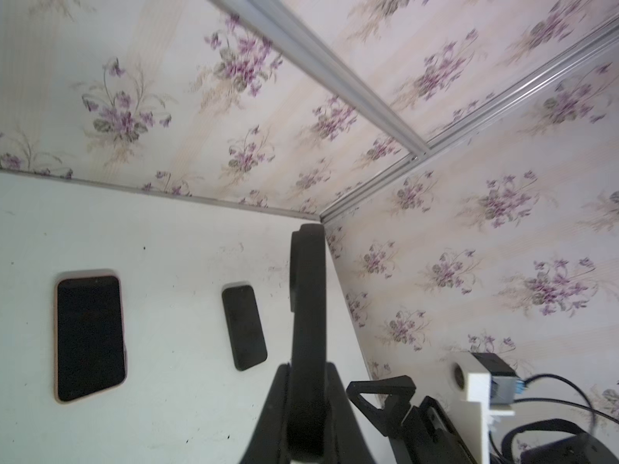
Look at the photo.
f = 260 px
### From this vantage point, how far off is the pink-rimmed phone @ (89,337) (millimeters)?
roughly 352 millimeters

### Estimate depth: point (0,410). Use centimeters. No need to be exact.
roughly 28 centimeters

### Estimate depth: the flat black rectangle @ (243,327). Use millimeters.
roughly 532 millimeters

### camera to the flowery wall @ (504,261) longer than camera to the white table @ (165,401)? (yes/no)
yes

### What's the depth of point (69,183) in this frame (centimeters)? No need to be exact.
roughly 42 centimeters

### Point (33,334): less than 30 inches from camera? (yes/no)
yes

